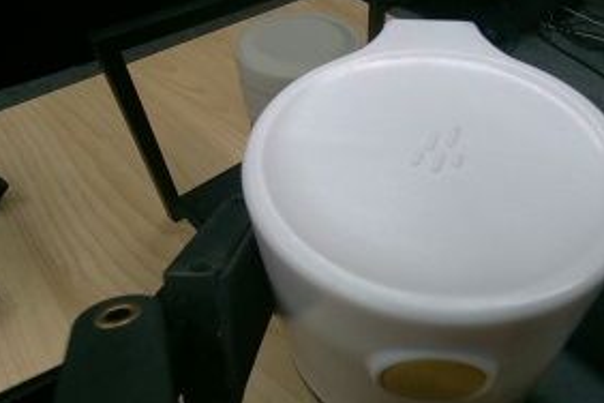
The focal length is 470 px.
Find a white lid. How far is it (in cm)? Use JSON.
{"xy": [442, 187], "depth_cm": 6.8}
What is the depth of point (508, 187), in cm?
6.8
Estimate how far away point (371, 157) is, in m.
0.071
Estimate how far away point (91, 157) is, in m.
0.364
